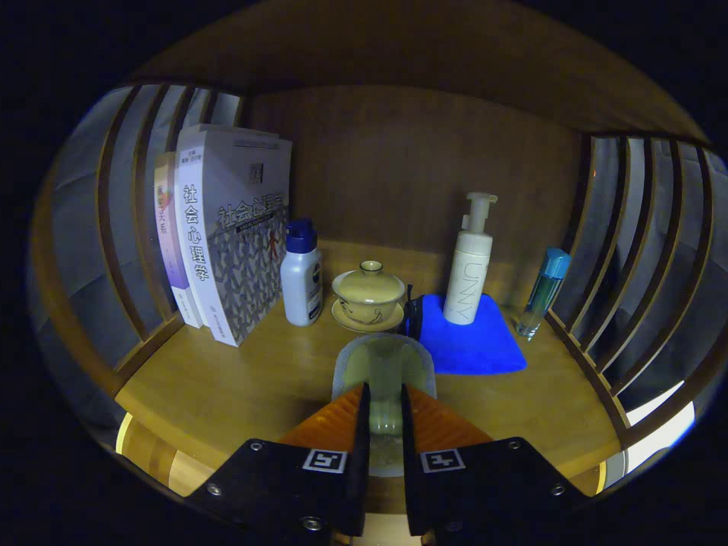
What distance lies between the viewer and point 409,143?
28.0 centimetres

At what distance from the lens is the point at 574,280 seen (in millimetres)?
271

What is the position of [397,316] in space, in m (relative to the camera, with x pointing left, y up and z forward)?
(-0.040, -0.060, 0.290)

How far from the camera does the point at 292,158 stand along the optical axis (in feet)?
1.014

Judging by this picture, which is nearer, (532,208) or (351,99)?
(351,99)

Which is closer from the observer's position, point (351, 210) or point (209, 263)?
point (209, 263)

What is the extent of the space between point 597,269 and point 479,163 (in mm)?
227

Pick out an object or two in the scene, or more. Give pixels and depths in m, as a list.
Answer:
- blue cloth (472, 341): 0.247 m
- pale translucent cup (384, 364): 0.152 m

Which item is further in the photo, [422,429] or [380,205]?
[380,205]

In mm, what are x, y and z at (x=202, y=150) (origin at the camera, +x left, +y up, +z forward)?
(132, 113, 143)

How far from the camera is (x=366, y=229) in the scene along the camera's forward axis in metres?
0.345

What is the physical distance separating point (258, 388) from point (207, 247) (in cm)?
15.1

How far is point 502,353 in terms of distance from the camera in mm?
225

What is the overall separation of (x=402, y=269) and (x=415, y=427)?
0.291 meters

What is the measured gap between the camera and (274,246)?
0.303 m

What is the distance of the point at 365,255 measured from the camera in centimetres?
36.2

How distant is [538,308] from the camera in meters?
0.260

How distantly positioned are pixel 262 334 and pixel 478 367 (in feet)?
0.794
